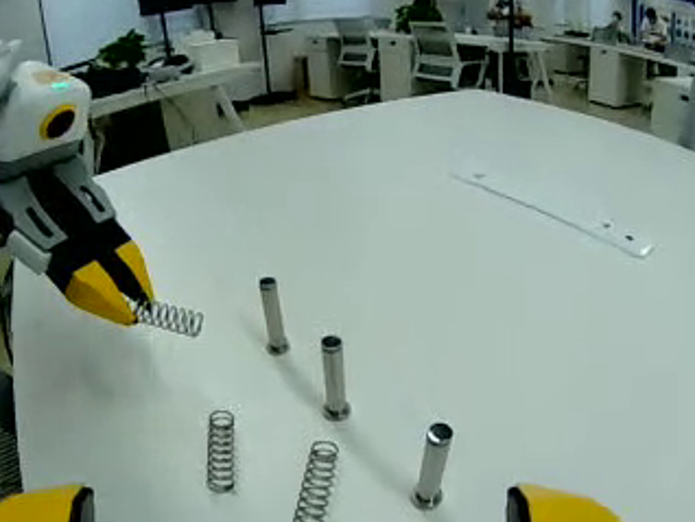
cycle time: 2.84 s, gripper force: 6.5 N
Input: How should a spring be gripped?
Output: Grip it gently so the coils don't bend or slip out.
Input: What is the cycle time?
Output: 2.84 s
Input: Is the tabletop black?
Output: No, the tabletop is white.
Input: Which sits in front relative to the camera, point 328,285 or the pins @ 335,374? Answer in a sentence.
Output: Looking at point 328,285 and the pins @ 335,374, the camera sits closer to the pins @ 335,374.
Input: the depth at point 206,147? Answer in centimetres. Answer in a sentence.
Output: In this image, the depth of point 206,147 is roughly 84.8 centimetres.
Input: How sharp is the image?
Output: The image is somewhat soft and low in resolution, especially in the background.
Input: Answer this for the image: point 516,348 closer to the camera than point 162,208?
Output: yes
